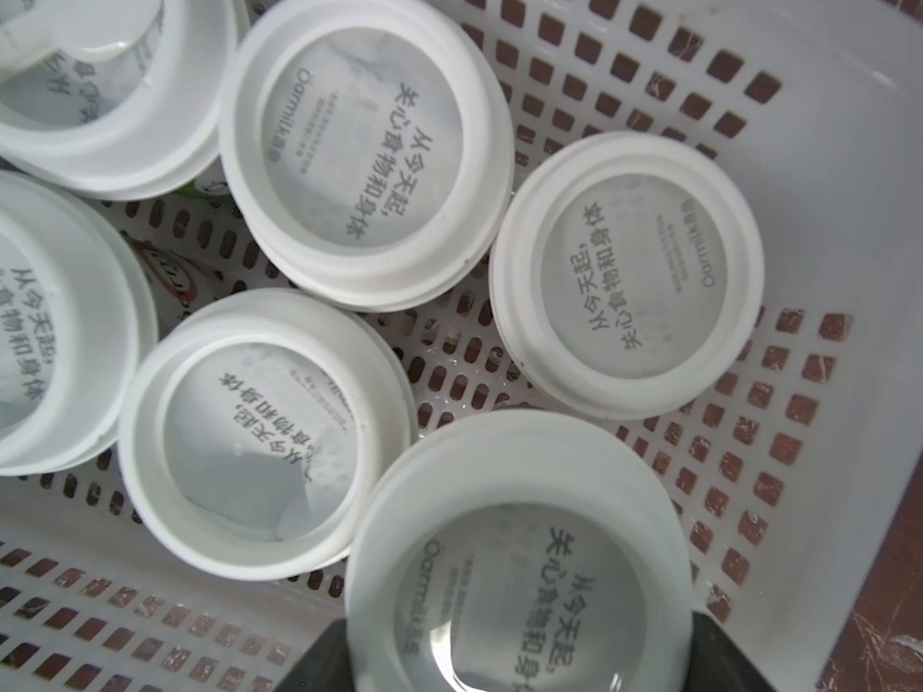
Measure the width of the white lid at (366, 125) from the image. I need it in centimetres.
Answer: Roughly 6.6 cm.
